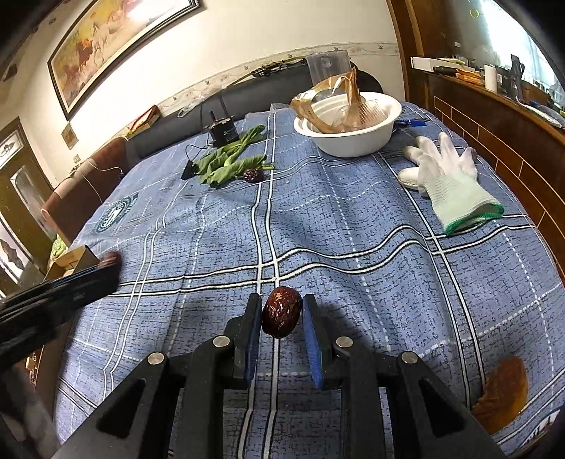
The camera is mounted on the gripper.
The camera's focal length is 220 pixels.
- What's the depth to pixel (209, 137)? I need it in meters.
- It's about 0.531 m away.
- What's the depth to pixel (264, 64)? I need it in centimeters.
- It's 104.2 cm away.
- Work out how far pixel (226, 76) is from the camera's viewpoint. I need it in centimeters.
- Maybe 111.8 cm.
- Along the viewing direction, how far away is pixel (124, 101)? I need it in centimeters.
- Looks like 119.8 cm.
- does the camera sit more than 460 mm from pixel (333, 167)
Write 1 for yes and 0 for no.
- 0
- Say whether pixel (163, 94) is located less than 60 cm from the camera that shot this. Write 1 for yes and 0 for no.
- 0
